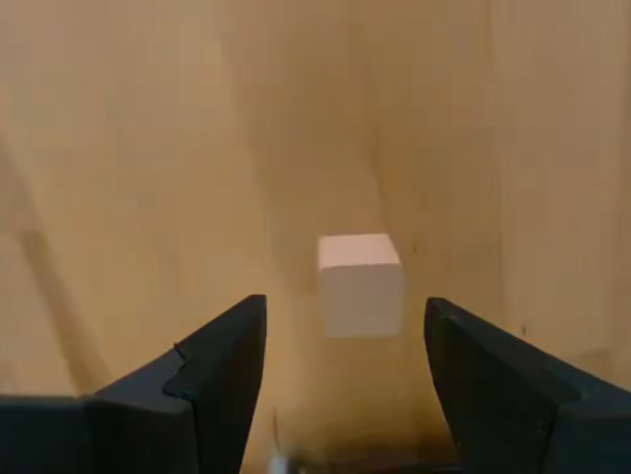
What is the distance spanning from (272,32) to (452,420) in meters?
0.14

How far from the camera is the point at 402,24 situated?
15.3cm

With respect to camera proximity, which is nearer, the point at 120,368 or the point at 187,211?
the point at 187,211

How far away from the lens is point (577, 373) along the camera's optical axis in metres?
0.07

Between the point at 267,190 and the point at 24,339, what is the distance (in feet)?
0.44

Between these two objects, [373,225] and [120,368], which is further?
[120,368]

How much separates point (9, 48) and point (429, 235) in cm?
17.7

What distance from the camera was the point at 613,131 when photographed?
16.3cm

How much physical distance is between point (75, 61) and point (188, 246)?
0.268 ft

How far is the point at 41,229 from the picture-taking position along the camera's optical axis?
0.579 feet

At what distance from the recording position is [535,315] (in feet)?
0.61

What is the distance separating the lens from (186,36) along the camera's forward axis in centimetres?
15.5

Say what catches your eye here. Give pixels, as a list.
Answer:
- small tan cube (358, 282)

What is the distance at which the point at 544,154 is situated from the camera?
166 millimetres

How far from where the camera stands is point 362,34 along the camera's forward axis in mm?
154

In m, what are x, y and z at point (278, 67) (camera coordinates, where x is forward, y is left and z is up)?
(0.158, 0.014, 0.063)

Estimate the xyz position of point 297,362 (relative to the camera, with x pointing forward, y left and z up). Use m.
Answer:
(0.193, 0.008, -0.057)
